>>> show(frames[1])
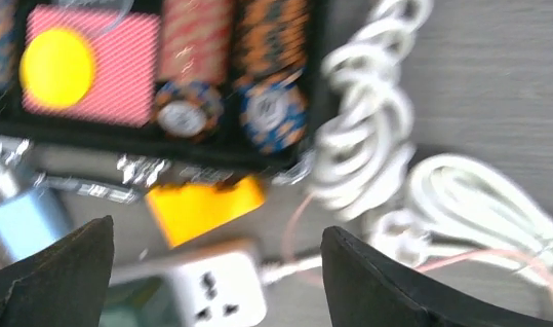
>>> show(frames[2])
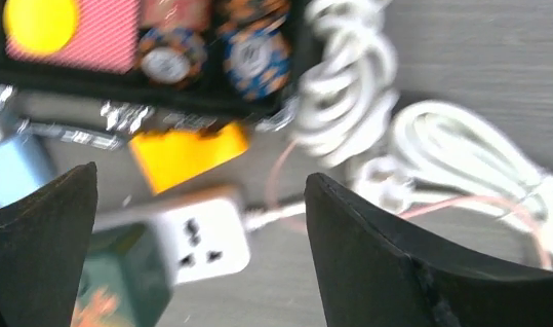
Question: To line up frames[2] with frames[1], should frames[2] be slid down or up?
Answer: down

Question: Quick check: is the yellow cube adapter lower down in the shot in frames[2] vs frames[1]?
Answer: no

